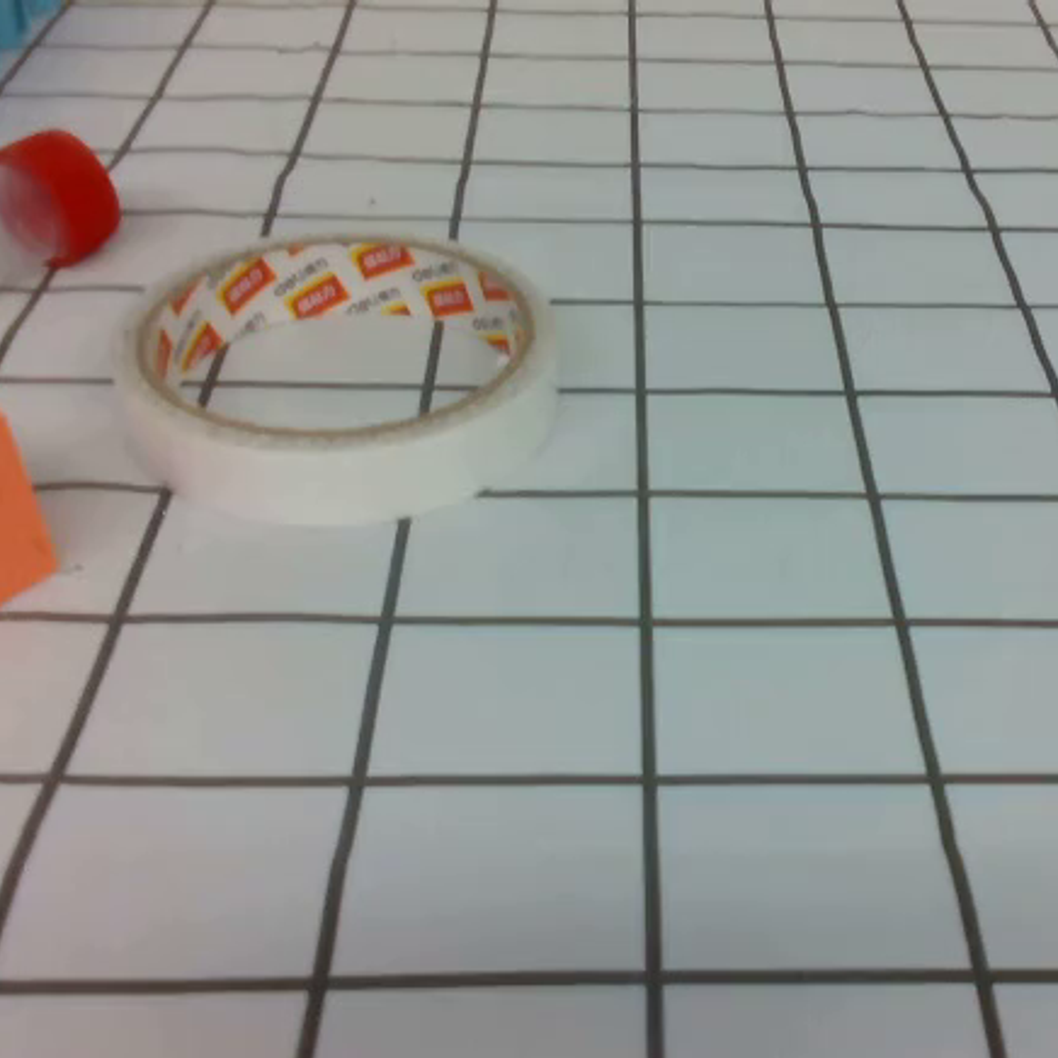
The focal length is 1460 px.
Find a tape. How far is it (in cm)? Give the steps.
Position in the image: (404, 467)
Edges: (117, 379), (554, 379)
Span in the image = 554 - 117 = 437 px
Physical span ≈ 9.0 cm
Depth = focal length × physical span / span in the image = 1460 × 9.0 / 437 = 30.1 cm
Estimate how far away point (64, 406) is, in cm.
32.8
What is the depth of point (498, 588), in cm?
28.8
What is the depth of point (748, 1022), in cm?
21.6
